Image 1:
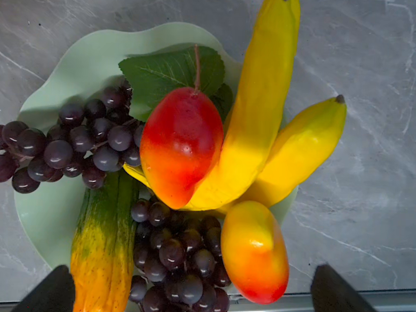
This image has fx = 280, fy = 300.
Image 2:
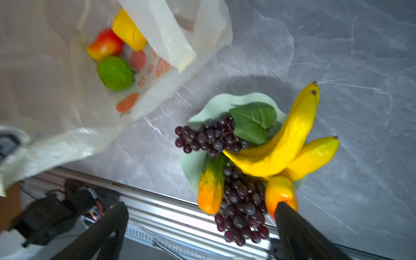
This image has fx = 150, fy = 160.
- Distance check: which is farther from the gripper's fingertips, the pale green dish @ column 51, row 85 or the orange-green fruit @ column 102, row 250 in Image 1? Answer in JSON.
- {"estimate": "pale green dish"}
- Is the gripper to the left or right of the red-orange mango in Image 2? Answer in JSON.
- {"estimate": "right"}
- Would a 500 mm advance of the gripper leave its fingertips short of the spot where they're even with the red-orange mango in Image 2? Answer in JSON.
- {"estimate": false}
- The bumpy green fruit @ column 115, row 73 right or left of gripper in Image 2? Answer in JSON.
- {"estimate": "left"}
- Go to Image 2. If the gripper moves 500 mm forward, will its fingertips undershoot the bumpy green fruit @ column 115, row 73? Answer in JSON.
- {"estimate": false}
